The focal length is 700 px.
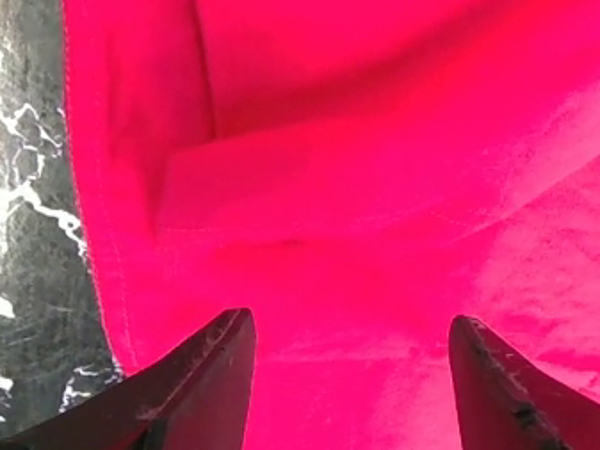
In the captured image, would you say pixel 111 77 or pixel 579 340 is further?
pixel 579 340

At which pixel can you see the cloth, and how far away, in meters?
(501, 127), 0.187 meters

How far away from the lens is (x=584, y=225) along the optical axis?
24.0 centimetres

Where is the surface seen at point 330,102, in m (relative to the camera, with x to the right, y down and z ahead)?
(0.009, -0.034, 0.194)

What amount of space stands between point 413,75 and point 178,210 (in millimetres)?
74

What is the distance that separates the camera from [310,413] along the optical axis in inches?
9.67

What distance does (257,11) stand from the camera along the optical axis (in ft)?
0.61

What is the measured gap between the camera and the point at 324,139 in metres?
0.18

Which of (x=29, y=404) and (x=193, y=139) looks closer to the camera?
(x=193, y=139)

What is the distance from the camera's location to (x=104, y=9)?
0.593ft

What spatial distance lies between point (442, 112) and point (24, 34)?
11.0 cm

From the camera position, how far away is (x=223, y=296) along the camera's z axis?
212 mm

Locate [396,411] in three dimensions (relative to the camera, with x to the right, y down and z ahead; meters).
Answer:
(0.036, 0.069, 0.254)

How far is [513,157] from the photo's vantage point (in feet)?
0.64

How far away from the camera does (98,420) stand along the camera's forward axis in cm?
8.8

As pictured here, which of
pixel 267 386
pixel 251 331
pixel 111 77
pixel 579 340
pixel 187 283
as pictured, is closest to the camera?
pixel 251 331
